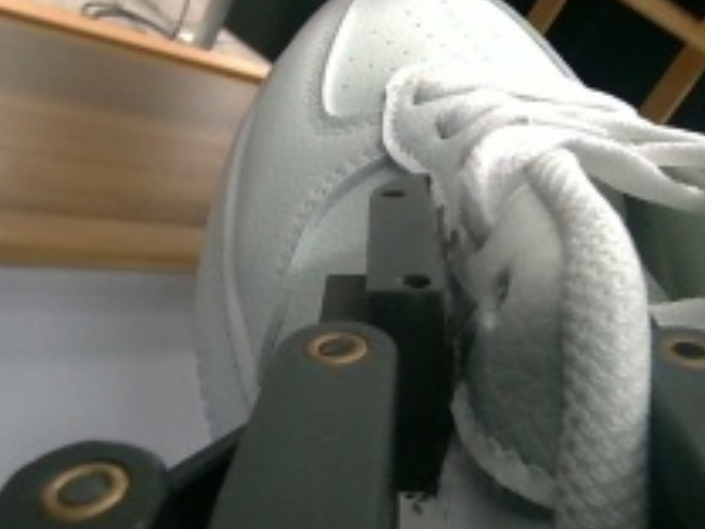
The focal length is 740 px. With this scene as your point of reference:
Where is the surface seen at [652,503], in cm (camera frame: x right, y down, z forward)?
(2.9, 2.3, 7.0)

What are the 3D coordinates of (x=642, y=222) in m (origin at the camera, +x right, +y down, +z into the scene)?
(0.056, -0.008, 0.137)

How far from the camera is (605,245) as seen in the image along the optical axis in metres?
0.084

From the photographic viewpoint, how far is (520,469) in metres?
0.083

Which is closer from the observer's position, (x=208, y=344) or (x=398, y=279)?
(x=398, y=279)

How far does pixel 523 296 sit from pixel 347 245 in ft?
0.192

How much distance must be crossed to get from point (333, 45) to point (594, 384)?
12.3cm

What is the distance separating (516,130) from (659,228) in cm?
3.4

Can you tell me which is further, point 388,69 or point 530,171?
point 388,69

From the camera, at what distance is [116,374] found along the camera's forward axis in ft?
0.851

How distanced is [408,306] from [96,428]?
0.179 meters

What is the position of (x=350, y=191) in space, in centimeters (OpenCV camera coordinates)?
(0.0, -1.5, 14.8)

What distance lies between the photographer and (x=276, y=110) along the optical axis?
170 mm

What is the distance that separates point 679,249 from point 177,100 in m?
0.362

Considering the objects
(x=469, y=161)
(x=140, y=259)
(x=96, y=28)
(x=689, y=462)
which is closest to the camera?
(x=689, y=462)

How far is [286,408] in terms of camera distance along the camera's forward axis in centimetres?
7.0

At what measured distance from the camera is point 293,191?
15.5 cm

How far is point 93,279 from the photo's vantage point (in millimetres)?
292

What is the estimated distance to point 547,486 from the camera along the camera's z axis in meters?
0.080

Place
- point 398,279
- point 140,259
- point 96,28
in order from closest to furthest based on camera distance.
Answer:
point 398,279 → point 140,259 → point 96,28

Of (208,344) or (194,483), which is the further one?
(208,344)

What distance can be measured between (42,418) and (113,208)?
11.7 cm

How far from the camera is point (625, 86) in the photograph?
1.438 m
